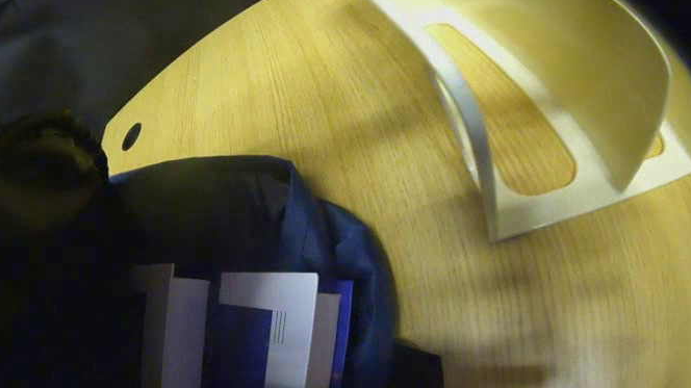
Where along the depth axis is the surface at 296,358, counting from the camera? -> 11.9 cm.
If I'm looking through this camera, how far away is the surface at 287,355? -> 12.0 cm.
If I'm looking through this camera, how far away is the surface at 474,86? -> 21.6 cm.
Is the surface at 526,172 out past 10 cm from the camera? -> Yes.
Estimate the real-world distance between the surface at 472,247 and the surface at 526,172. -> 6.2 cm.
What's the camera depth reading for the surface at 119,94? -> 52.5 cm.
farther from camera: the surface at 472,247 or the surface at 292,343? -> The surface at 472,247.
